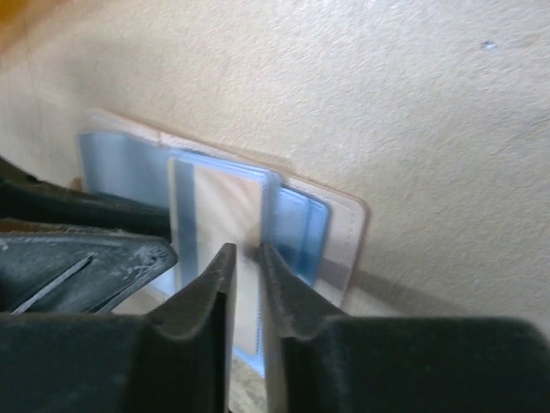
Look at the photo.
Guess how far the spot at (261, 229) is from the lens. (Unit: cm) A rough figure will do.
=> ~16cm
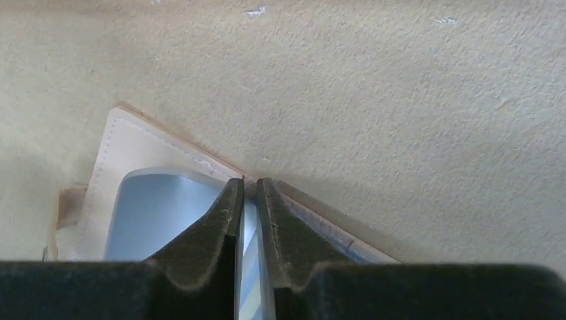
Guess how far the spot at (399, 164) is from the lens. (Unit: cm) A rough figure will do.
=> ~14cm
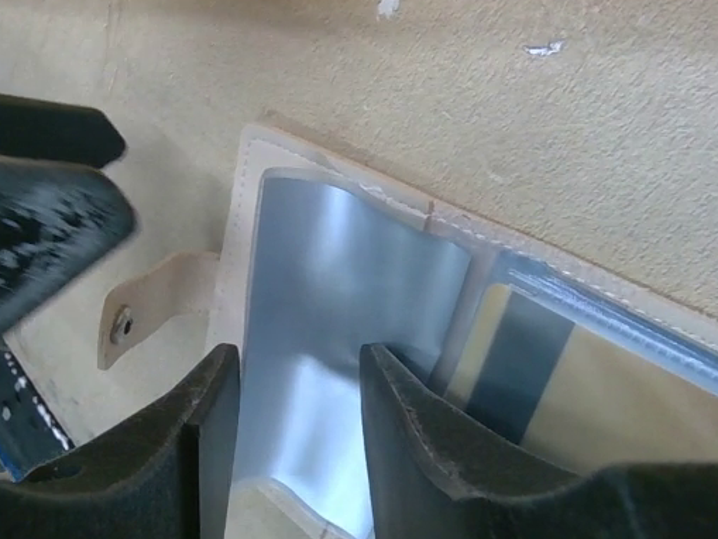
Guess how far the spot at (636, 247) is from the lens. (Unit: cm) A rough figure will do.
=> ~12cm
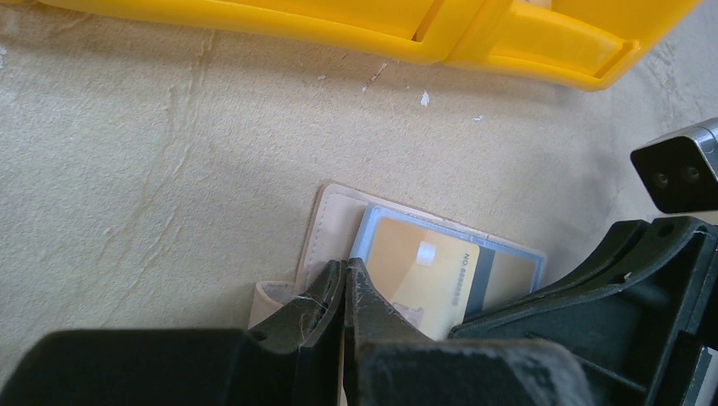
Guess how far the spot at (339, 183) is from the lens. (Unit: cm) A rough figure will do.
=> ~15cm
